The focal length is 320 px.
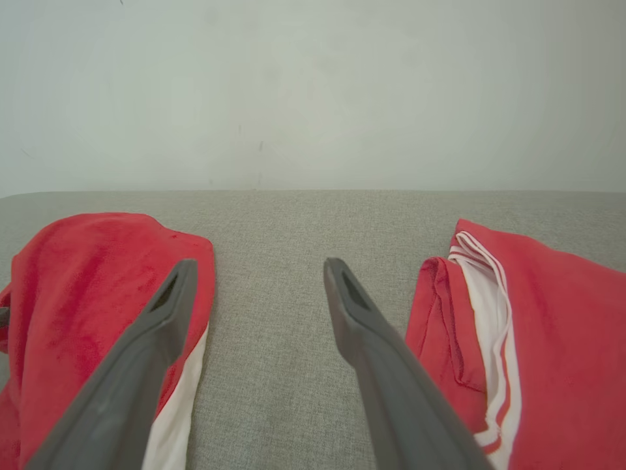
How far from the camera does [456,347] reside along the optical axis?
0.643ft

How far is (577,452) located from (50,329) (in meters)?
0.268

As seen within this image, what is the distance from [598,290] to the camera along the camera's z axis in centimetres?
20.5

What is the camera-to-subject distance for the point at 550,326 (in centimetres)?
18.9

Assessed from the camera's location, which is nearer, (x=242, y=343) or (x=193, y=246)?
(x=242, y=343)

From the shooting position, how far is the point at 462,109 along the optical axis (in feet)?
1.548

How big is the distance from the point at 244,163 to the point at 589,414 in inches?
20.92

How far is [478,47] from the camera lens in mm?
426

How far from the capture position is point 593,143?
474 mm

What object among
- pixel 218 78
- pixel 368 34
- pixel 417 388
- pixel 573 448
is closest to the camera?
pixel 417 388

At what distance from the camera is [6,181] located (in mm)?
689

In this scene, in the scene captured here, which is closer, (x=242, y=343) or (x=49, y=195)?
(x=242, y=343)

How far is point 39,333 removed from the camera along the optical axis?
162 mm

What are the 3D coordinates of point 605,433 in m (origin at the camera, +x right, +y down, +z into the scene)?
(0.125, 0.085, 0.146)

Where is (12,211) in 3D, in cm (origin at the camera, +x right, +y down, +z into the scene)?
(-45.6, -3.5, 42.1)

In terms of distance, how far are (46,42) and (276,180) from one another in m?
0.472

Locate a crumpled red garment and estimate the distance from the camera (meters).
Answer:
[75,294], 0.185 meters

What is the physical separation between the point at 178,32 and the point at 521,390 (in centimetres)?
56.7
